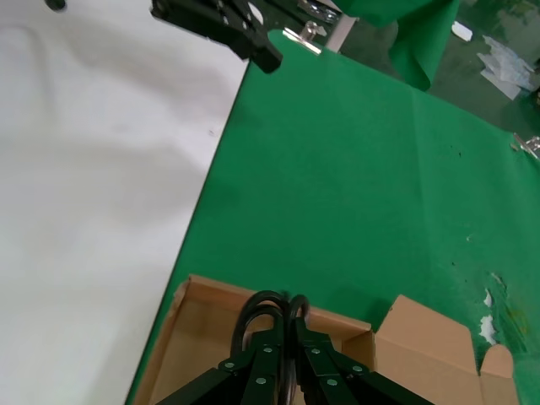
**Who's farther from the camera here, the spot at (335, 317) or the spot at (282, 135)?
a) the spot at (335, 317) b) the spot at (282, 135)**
b) the spot at (282, 135)

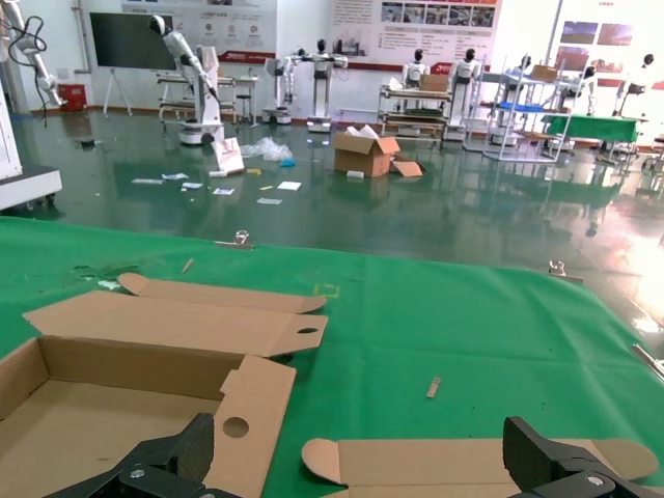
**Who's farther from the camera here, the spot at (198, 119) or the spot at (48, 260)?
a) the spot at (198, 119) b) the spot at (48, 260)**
a) the spot at (198, 119)

